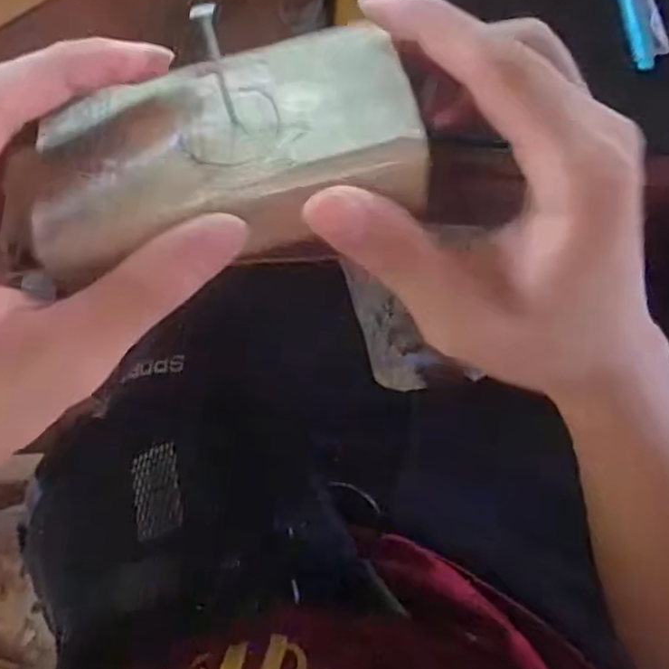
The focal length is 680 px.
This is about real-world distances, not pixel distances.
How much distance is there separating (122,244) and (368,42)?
0.097 meters

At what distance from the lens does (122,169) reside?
0.186m

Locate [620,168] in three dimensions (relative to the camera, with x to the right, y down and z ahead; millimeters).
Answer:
(77, -46, 185)

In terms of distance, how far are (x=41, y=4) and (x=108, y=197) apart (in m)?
0.109

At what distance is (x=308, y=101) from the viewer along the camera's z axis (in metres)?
0.192

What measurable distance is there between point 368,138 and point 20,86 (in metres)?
0.092

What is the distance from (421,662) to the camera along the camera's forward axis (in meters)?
0.392

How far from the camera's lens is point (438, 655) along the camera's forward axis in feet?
1.305

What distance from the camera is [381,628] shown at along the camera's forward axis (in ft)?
1.318

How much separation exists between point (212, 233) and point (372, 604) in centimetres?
29.4

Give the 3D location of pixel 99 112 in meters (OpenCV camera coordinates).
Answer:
(-0.074, -0.070, 0.199)

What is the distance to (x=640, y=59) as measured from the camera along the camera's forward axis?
27.1cm

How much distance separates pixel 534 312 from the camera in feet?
0.679

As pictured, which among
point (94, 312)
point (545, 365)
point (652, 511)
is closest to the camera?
point (94, 312)

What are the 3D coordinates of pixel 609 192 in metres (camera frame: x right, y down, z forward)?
(0.074, -0.040, 0.186)

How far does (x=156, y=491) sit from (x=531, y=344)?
26.2cm

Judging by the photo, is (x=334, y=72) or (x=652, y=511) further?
(x=652, y=511)

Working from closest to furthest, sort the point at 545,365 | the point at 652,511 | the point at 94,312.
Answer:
the point at 94,312 → the point at 545,365 → the point at 652,511

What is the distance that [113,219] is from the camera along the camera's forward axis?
18.1 cm

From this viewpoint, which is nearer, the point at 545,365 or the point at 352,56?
the point at 352,56

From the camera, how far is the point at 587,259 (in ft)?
0.642

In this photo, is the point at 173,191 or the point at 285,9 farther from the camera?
the point at 285,9

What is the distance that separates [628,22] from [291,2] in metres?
0.139
